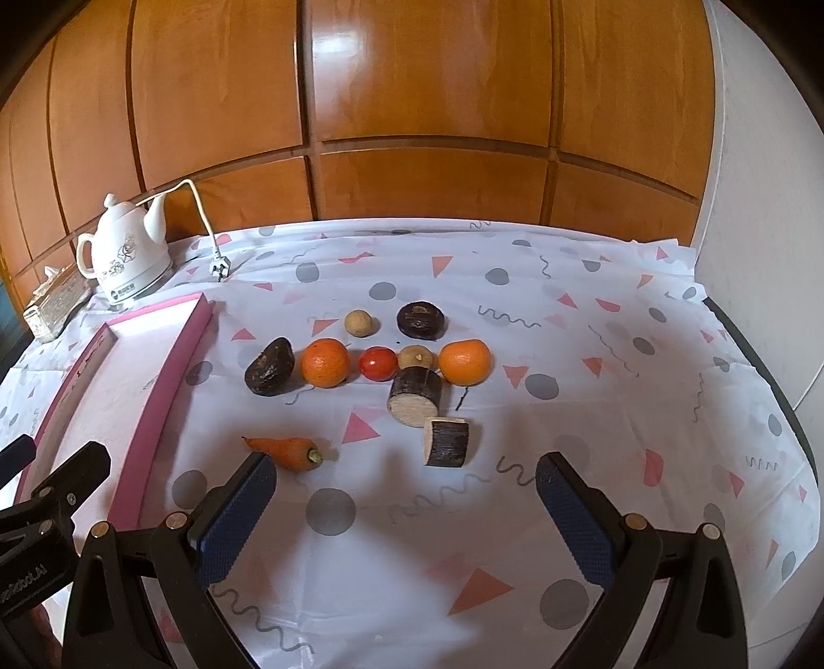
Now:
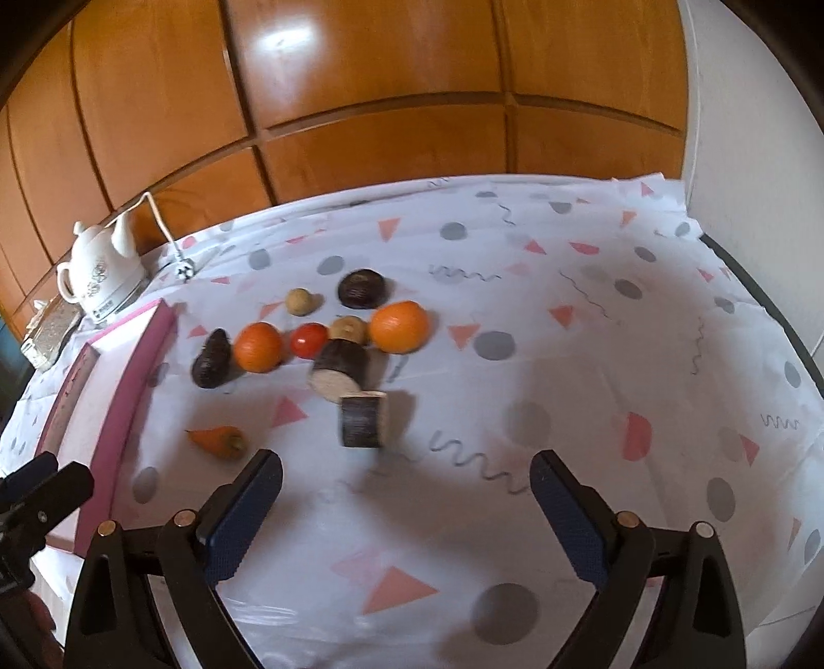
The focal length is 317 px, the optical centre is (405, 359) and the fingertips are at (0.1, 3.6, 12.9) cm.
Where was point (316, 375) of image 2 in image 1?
[398, 398]
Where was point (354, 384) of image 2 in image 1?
[435, 410]
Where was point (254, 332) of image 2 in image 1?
[326, 347]
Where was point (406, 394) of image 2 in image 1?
[474, 422]
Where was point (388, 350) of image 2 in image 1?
[454, 381]
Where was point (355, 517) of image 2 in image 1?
[438, 528]
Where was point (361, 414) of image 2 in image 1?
[451, 437]
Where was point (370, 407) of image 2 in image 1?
[459, 432]
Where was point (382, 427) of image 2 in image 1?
[467, 450]
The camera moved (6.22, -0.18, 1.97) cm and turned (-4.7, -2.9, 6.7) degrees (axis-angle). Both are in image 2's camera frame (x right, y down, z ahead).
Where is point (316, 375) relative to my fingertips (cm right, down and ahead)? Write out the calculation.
Match in image 1: (398, 398)
Lens distortion: small
Corrected for the turn = (398, 398) rotated by (4.7, 2.9, -6.7) degrees = (417, 371)
Disparity in x = 417 - 316 = 101 px
Pixels from centre = 417 - 405 = 12 px
Depth = (focal length * move right - pixels from centre * move ahead) / disparity = (317 * 6.22 - 12 * 1.97) / 101 = (1971.74 - 23.64) / 101 = 1948.1 / 101 = 19.3 cm
Right of the camera = (x - centre x) * depth / focal length = (316 - 405) * 19.3 / 317 = -5.4 cm
Down from the camera = (y - centre y) * depth / focal length = (375 - 359) * 19.3 / 317 = 1.0 cm
Offset = (right, down, depth) - fingertips = (-5.4, 1.0, 19.3) - (0.1, 3.6, 12.9) = (-5.5, -2.6, 6.4) cm
Would closing now pinch that exact spot? no
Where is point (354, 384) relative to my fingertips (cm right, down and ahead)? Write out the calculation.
Match in image 1: (435, 410)
Lens distortion: small
Corrected for the turn = (435, 410) rotated by (4.7, 2.9, -6.7) degrees = (455, 379)
Disparity in x = 455 - 354 = 101 px
Pixels from centre = 455 - 405 = 50 px
Depth = (focal length * move right - pixels from centre * move ahead) / disparity = (317 * 6.22 - 50 * 1.97) / 101 = (1971.74 - 98.5) / 101 = 1873.24 / 101 = 18.5 cm
Right of the camera = (x - centre x) * depth / focal length = (354 - 405) * 18.5 / 317 = -3.0 cm
Down from the camera = (y - centre y) * depth / focal length = (384 - 359) * 18.5 / 317 = 1.5 cm
Offset = (right, down, depth) - fingertips = (-3.0, 1.5, 18.5) - (0.1, 3.6, 12.9) = (-3.1, -2.1, 5.6) cm
Would closing now pinch that exact spot? no
